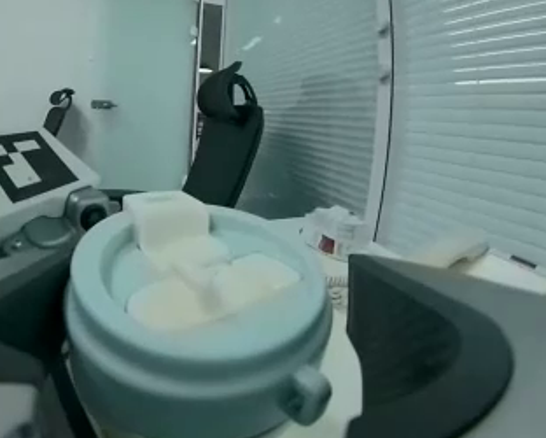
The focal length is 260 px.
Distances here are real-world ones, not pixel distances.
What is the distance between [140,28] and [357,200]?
221.1cm

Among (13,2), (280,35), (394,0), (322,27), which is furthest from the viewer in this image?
(13,2)

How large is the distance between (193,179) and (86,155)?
164.2 cm

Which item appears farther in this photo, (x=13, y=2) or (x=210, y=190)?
(x=13, y=2)

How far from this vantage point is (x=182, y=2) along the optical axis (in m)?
1.690

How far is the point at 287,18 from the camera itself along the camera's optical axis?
0.719 meters

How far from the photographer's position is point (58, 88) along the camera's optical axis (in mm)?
1515

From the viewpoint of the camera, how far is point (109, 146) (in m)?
1.910

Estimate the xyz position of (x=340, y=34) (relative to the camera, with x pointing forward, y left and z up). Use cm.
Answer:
(55.4, -19.0, 43.3)

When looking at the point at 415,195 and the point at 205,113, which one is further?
the point at 205,113

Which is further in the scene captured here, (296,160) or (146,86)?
(146,86)

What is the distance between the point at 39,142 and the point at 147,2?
2.402m

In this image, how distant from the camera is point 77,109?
5.453ft

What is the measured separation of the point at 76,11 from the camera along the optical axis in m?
1.304

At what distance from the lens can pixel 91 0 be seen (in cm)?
132.5

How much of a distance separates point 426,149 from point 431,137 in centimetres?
2.3

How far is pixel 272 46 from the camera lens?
32.91 inches

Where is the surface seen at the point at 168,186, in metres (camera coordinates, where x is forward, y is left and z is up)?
(2.304, 0.940, 0.265)

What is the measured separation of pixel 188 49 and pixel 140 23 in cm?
48.7

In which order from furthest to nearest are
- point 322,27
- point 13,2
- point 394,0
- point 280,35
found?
point 13,2
point 280,35
point 322,27
point 394,0

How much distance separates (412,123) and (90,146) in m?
2.284

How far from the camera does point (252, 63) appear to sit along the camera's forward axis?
0.979 m

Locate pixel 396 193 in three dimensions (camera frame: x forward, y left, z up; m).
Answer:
(0.526, -0.242, 0.040)
